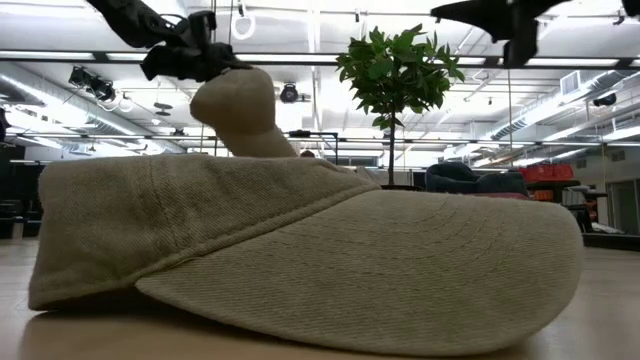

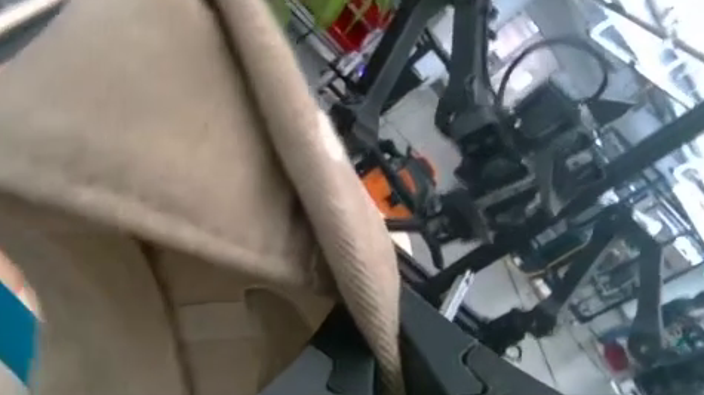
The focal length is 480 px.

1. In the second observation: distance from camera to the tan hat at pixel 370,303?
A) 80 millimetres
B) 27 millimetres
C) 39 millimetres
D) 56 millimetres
A)
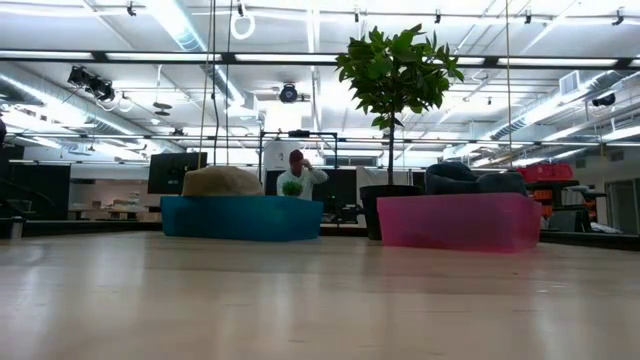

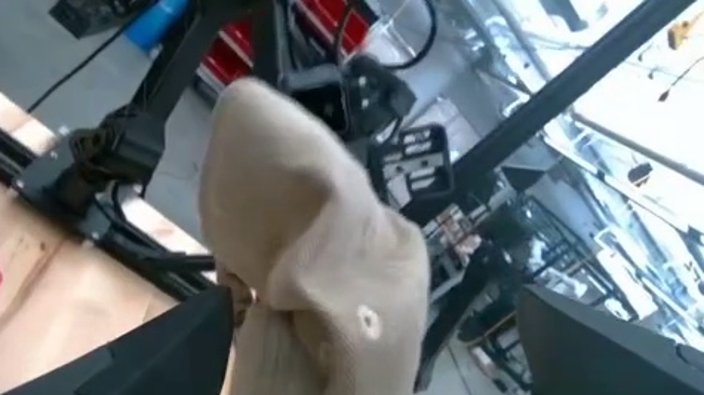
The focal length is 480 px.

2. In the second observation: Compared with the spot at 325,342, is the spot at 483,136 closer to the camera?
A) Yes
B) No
B)
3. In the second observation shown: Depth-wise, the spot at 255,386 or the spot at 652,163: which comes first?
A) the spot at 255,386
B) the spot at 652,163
A)
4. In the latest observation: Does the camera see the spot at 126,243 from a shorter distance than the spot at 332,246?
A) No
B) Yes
A)
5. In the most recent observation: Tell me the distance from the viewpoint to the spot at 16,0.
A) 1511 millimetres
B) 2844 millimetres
B)
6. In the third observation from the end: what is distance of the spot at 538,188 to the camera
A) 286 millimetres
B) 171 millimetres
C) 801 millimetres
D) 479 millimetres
D)
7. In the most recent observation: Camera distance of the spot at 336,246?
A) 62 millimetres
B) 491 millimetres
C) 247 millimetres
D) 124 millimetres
D)
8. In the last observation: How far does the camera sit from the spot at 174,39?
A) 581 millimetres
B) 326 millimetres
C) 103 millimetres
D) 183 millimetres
A)
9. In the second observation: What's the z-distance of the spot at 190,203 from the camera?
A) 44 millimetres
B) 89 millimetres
B)
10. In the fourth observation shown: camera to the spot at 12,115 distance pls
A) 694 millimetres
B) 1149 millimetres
A)
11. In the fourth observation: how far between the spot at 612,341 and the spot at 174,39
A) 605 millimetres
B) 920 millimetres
A)
